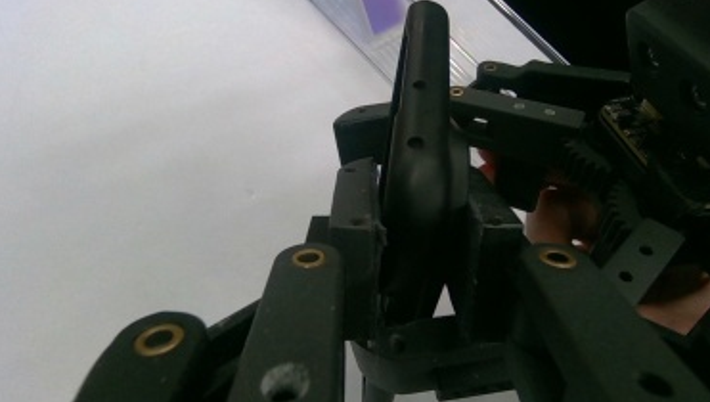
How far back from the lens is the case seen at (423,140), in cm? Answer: about 8.3 cm
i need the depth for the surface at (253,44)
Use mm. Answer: about 328 mm
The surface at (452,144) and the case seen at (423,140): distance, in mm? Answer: about 7 mm
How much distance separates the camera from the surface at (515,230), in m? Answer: about 0.074 m
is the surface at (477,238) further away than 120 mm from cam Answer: nope
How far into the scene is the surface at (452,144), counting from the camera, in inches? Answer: about 3.4 in
